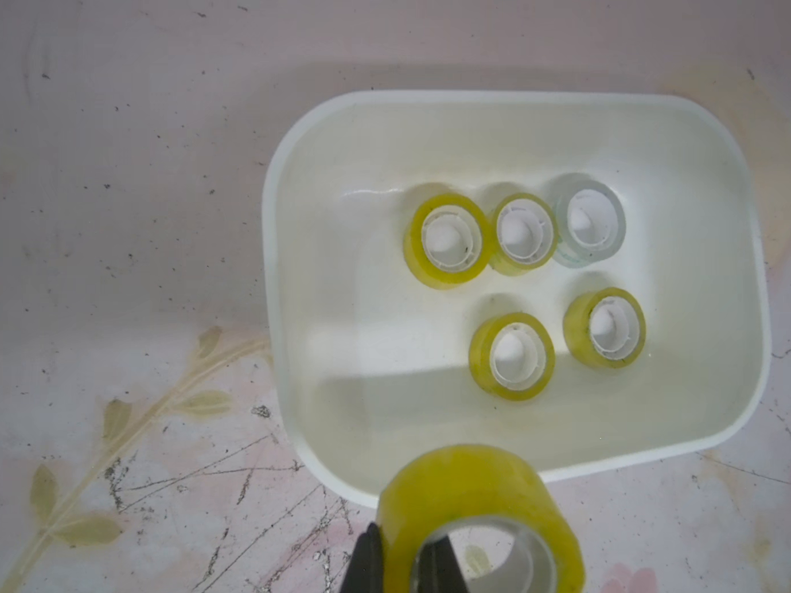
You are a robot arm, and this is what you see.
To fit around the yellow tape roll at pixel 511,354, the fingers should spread 0.05 meters.
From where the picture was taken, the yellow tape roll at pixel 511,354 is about 0.24 meters away.
